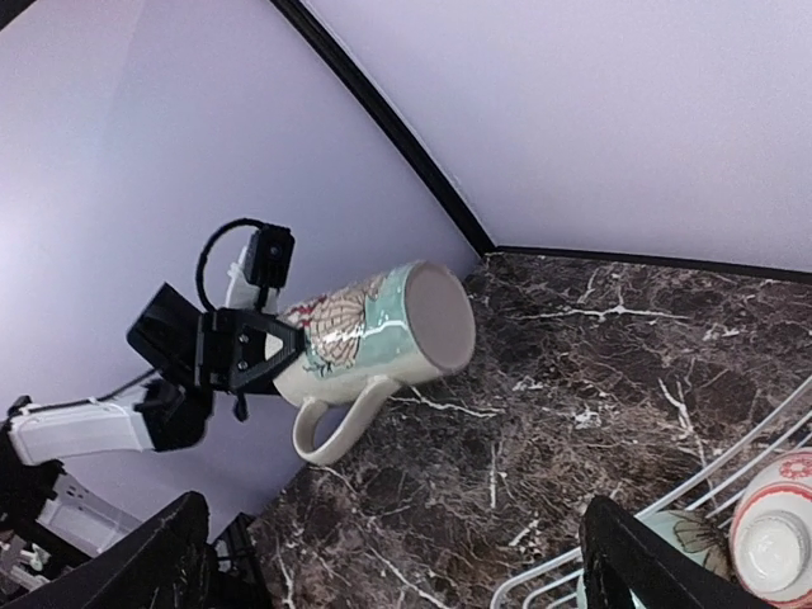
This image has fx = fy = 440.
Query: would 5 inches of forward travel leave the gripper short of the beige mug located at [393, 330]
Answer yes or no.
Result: yes
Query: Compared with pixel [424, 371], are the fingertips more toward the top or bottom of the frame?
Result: bottom
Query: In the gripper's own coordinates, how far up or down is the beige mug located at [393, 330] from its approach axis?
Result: 1.4 inches down
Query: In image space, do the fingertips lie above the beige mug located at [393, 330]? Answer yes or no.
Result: no
